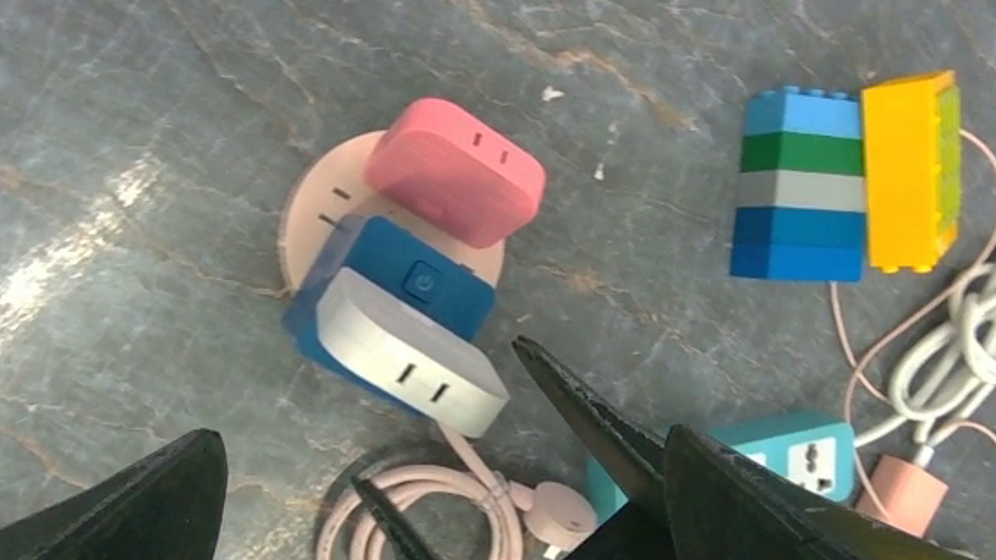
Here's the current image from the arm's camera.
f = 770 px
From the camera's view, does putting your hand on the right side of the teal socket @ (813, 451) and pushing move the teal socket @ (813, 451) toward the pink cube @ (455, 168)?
Yes
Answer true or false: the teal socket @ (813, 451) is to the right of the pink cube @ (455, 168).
True
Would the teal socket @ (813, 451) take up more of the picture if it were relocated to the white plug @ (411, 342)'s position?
Yes
